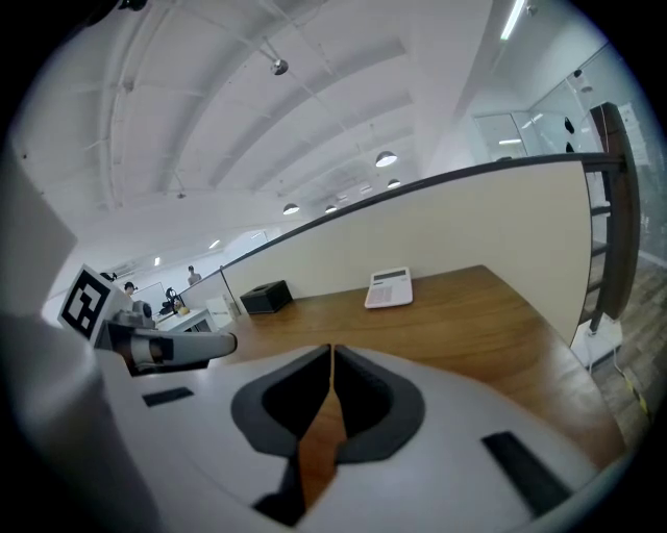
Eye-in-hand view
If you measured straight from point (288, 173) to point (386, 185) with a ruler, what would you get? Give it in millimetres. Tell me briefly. The estimated distance from point (386, 185) to point (288, 173) is 3328 mm.
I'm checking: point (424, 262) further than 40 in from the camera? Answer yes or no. No
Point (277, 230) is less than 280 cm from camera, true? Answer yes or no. No
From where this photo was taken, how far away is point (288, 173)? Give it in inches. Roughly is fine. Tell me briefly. Point (288, 173) lies at roughly 160 in from the camera.
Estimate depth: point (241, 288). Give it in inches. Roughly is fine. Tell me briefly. The range from the camera to point (241, 288) is 33 in.
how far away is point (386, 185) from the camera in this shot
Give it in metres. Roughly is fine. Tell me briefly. The camera sees point (386, 185) at a depth of 5.08 m.
